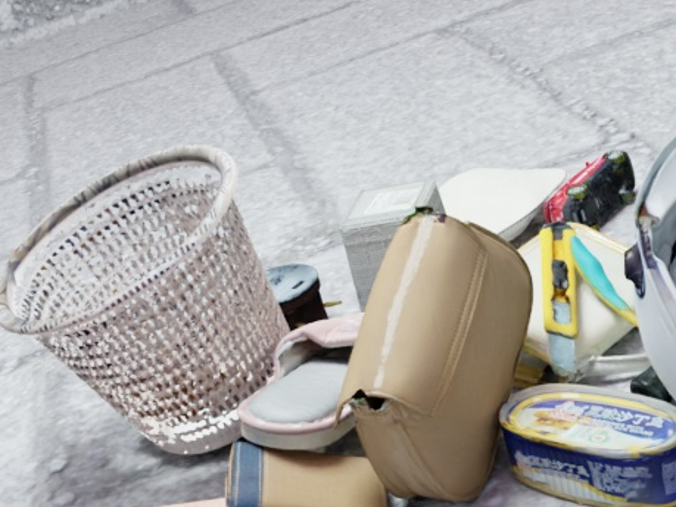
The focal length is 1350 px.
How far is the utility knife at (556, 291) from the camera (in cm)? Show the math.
Opposite edges: (557, 224), (562, 378)
Actual span parallel to the image plane ≈ 12.2 cm
Span in pixels = √((562 − 557)² + (378 − 224)²) = 154 px
Distance = focal length × actual span / span in pixels = 1350 × 12.2 / 154 = 106.9 cm
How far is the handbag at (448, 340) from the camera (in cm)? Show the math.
Opposite edges: (468, 222), (399, 496)
Actual span parallel to the image plane ≈ 20.5 cm
Span in pixels = √((468 − 399)² + (496 − 222)²) = 283 px
Distance = focal length × actual span / span in pixels = 1350 × 20.5 / 283 = 97.8 cm
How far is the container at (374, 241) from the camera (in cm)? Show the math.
Opposite edges: (434, 183), (352, 281)
Actual span parallel to the image plane ≈ 11.7 cm
Span in pixels = √((434 − 352)² + (281 − 183)²) = 128 px
Distance = focal length × actual span / span in pixels = 1350 × 11.7 / 128 = 123.4 cm
